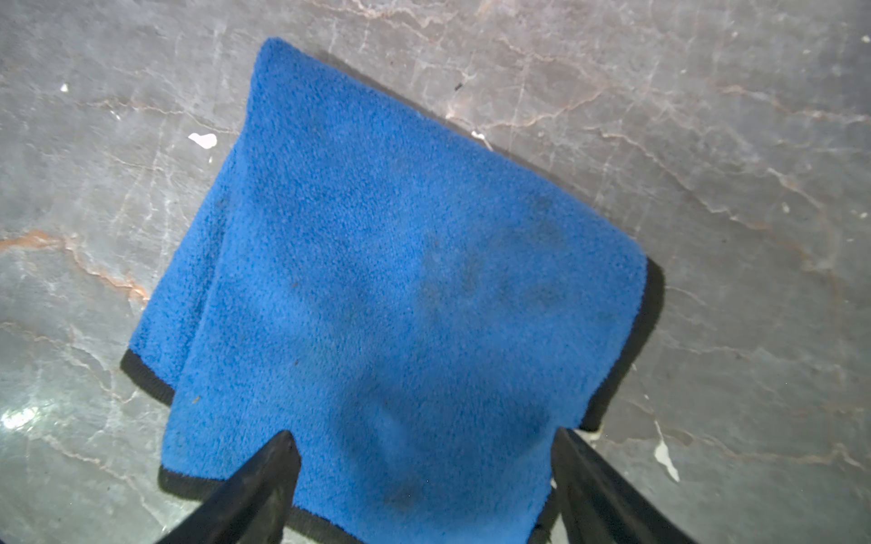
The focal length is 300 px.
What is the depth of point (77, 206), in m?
0.130
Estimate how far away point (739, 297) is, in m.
0.118
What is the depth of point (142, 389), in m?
0.127
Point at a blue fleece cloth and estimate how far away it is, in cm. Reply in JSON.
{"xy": [394, 303], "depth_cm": 11.6}
